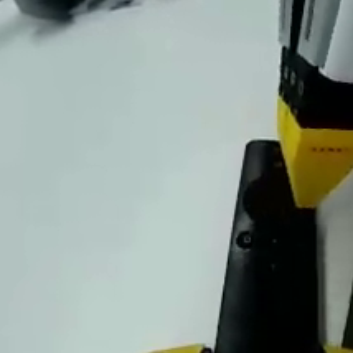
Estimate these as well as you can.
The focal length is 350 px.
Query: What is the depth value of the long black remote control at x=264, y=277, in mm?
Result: 127mm
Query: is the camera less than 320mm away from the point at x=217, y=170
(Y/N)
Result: Y
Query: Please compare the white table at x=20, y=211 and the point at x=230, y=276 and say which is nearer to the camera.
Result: the point at x=230, y=276
